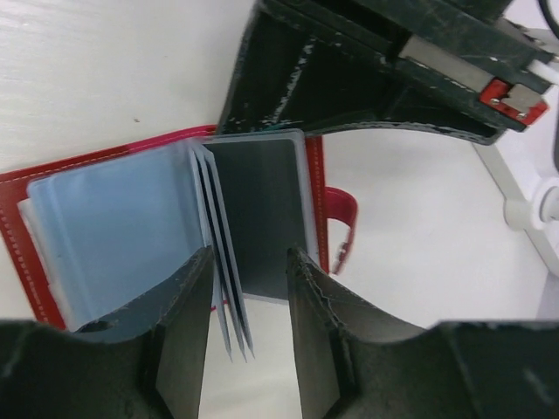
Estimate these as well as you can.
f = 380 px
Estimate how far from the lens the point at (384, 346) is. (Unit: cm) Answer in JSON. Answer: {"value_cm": 4.3}
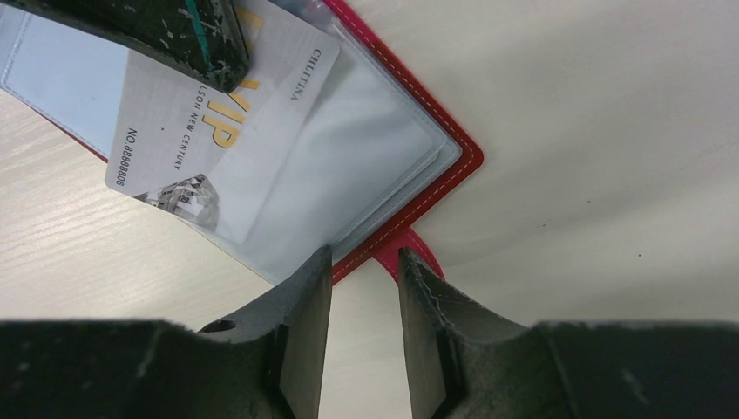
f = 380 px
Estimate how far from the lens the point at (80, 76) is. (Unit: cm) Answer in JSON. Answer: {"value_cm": 12.7}
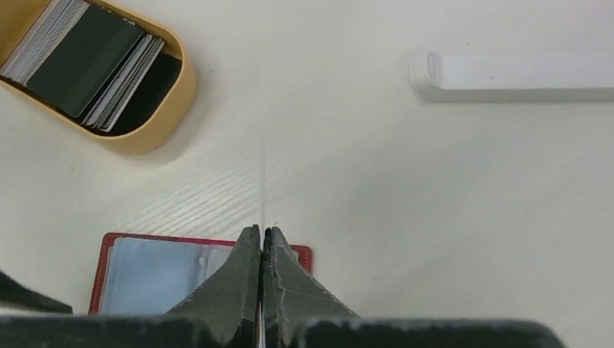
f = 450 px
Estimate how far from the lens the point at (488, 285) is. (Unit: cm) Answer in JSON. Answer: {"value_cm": 31.1}
